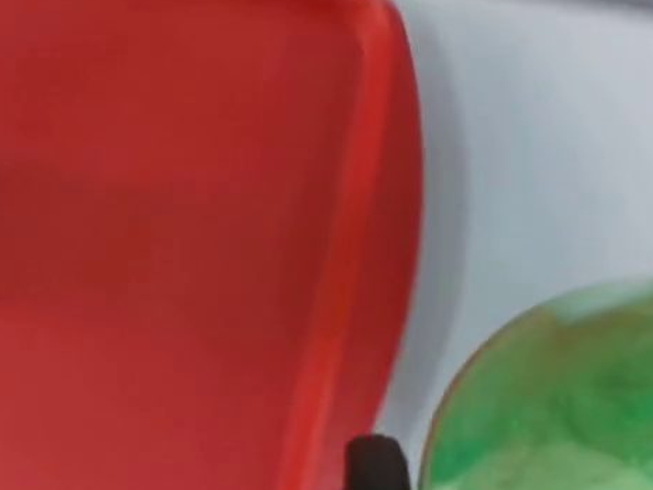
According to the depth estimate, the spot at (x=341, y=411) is 344 mm from the camera.
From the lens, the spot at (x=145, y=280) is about 365 mm away.
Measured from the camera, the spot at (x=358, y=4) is 372 mm away.
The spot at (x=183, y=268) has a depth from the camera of 366 mm.
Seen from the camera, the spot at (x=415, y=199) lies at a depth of 357 mm.
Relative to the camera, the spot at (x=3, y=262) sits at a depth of 369 mm.
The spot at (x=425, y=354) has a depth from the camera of 358 mm.
